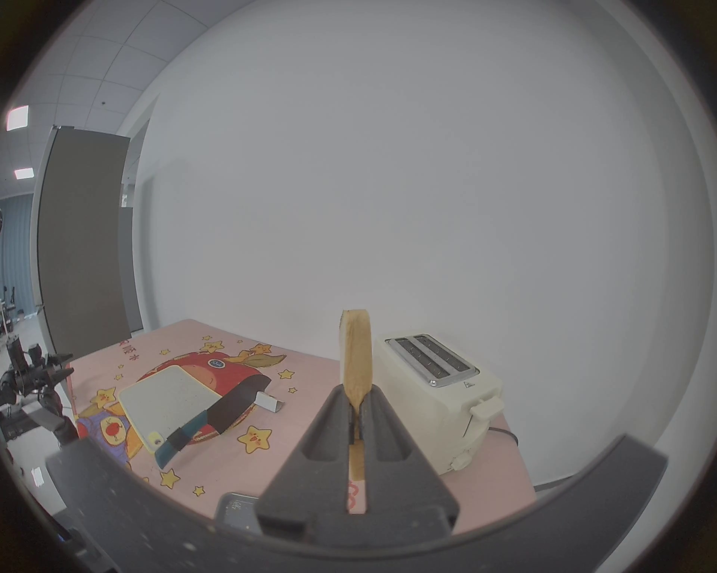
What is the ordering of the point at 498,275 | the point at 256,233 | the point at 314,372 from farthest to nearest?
the point at 256,233 → the point at 314,372 → the point at 498,275

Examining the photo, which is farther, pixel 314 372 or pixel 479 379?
pixel 314 372

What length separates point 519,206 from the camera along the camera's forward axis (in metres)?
0.36

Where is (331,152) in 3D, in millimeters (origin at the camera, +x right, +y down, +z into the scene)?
(-74, -355, 449)

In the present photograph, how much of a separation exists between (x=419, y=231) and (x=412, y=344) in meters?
0.26

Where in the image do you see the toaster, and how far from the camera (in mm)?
[436, 400], 194 mm

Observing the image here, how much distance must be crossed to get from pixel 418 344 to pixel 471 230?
290mm

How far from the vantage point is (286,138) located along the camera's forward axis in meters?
0.47

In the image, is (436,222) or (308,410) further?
(436,222)

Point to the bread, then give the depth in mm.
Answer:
[357,356], 79 mm

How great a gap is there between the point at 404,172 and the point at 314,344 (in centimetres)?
52.8

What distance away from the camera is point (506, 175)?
1.182 feet

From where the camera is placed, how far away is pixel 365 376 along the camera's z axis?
7.8 cm

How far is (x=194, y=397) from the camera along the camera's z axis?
0.31 meters

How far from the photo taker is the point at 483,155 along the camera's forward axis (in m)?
0.36

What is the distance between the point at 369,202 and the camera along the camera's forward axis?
1.486ft

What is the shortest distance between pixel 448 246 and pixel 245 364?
0.61 meters

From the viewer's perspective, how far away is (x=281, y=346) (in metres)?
0.59

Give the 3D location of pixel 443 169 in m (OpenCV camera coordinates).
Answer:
(0.199, -0.275, 0.395)
